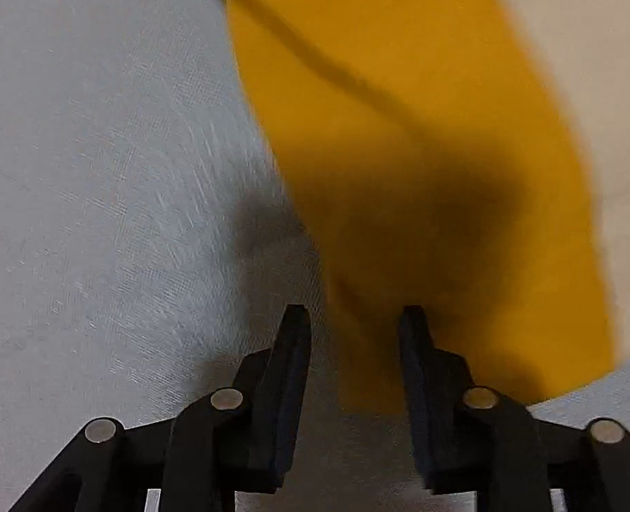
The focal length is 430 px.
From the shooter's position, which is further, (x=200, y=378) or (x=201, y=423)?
(x=200, y=378)

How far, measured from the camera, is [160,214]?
0.460ft

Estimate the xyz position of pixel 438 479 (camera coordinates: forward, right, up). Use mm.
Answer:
(70, 22, -43)

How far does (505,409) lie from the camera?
0.247 ft

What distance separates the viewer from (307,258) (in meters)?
0.14

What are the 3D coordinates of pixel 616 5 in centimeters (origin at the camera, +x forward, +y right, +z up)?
(11.9, 12.2, 10.0)

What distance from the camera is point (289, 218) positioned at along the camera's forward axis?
0.14m

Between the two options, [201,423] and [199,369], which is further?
[199,369]

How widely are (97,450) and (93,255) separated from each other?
90mm

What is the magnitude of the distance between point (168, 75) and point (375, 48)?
0.242 ft

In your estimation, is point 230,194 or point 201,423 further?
point 230,194

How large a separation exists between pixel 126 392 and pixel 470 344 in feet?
0.41

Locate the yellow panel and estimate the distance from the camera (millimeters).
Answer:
(394, 84), 116 millimeters

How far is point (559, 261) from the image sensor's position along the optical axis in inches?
4.86

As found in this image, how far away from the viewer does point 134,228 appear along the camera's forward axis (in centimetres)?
14.1

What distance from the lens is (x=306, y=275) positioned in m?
0.14

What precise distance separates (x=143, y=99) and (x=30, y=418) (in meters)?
0.15

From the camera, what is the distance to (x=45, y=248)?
0.466ft
